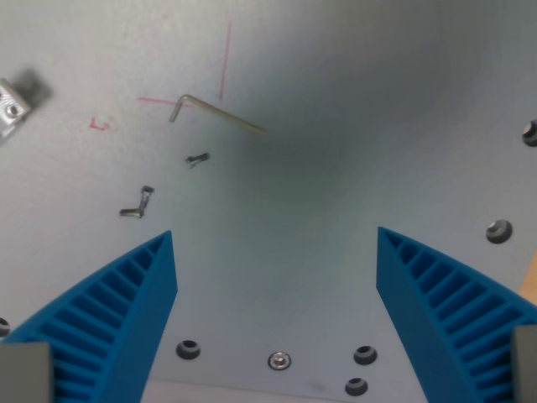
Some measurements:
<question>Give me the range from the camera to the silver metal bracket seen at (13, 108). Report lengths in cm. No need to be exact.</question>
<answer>29</answer>
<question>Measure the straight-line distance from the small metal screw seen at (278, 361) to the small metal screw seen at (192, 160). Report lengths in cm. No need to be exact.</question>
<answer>17</answer>
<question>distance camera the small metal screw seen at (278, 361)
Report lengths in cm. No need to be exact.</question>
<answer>39</answer>
